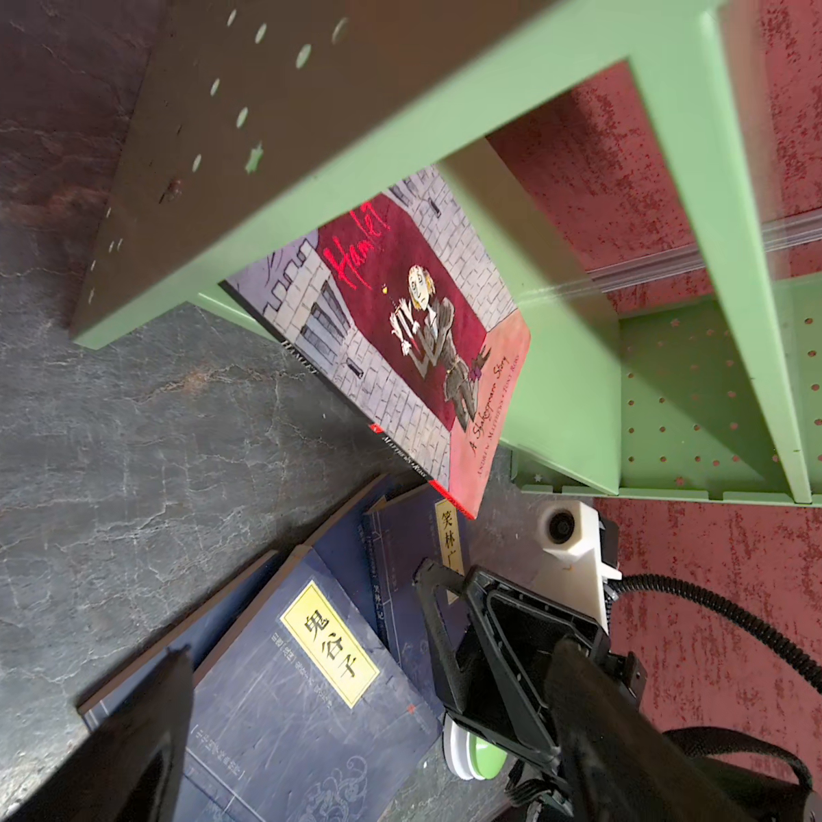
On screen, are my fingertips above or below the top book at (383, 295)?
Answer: below
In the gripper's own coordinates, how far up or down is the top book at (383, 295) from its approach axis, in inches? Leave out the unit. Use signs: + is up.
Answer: 1.2
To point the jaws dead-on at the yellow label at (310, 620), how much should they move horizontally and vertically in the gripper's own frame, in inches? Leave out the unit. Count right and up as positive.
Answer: [-1.6, -6.7]
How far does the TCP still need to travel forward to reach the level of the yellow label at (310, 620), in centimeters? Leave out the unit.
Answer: 15.2
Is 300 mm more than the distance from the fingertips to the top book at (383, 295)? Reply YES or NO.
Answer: YES
